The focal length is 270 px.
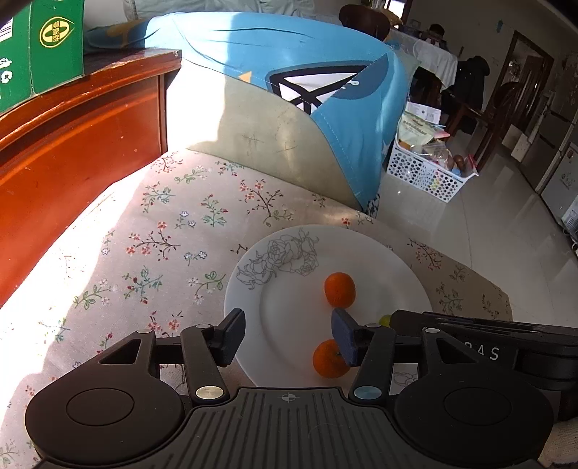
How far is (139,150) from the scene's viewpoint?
322 millimetres

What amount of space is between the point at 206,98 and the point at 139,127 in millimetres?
100

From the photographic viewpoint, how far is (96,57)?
0.260 m

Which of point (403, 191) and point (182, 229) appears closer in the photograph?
point (182, 229)

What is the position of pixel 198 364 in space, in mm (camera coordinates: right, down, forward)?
(-28, 36, 75)

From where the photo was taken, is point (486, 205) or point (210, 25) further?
point (486, 205)

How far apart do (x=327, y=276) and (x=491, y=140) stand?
6.560 feet

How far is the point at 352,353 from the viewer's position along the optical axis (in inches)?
4.05

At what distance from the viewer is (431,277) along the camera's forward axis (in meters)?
0.296

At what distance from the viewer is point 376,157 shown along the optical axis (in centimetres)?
29.4

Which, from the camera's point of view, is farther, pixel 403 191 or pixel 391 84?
pixel 403 191

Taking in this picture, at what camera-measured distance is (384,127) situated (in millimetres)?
269

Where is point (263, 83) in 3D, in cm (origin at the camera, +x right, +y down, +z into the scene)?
(-3.0, -19.4, 27.2)

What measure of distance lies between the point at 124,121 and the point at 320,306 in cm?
32.4

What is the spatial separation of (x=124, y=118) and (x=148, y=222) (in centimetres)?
14.5

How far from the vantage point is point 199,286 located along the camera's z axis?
0.238 meters

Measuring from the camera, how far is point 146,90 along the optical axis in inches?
10.76

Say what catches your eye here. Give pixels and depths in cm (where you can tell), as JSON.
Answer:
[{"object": "green box", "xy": [54, 43]}, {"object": "red-brown wooden cabinet", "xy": [72, 162], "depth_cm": 21.9}, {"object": "white plate", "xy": [375, 260], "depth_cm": 28.5}, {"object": "blue cushion", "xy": [289, 53], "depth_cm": 24.1}, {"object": "green fruit", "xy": [384, 320]}]
